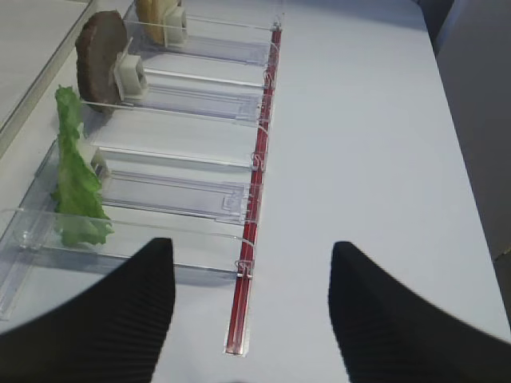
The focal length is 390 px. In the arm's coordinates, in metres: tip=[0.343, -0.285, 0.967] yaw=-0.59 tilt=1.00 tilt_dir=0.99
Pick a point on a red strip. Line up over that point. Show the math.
Red strip: pixel (240, 305)
Going straight down, the gripper lands at: (257, 365)
Offset right in the image ≈ -0.012 m
Offset up in the image ≈ 0.039 m
Image right, in the arm's axes = (cos(yaw), sin(yaw)) = (cos(-0.59), sin(-0.59)) = (0.831, -0.556)
Image up, in the arm's axes = (-sin(yaw), cos(yaw)) = (0.556, 0.831)
Move = offset right × image right + offset up × image up = -0.012 × (0.831, -0.556) + 0.039 × (0.556, 0.831) = (0.012, 0.039) m
New position = tip + move = (0.343, -0.285) + (0.012, 0.039) = (0.355, -0.246) m
Length of the move = √(0.012² + 0.039²) = 0.041 m
Lined up to begin with (within 0.02 m)? 0.041 ≥ 0.02, so no
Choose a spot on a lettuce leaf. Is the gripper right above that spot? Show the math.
Lettuce leaf: pixel (77, 195)
Going straight down, the gripper lands at: (257, 365)
Offset right in the image ≈ -0.121 m
Offset up in the image ≈ 0.093 m
Image right, in the arm's axes = (cos(yaw), sin(yaw)) = (cos(-0.59), sin(-0.59)) = (0.831, -0.556)
Image up, in the arm's axes = (-sin(yaw), cos(yaw)) = (0.556, 0.831)
Move = offset right × image right + offset up × image up = -0.121 × (0.831, -0.556) + 0.093 × (0.556, 0.831) = (-0.049, 0.145) m
New position = tip + move = (0.343, -0.285) + (-0.049, 0.145) = (0.294, -0.140) m
Length of the move = √((-0.049)² + 0.145²) = 0.153 m
Lined up (within 0.02 m)? 0.153 ≥ 0.02, so no
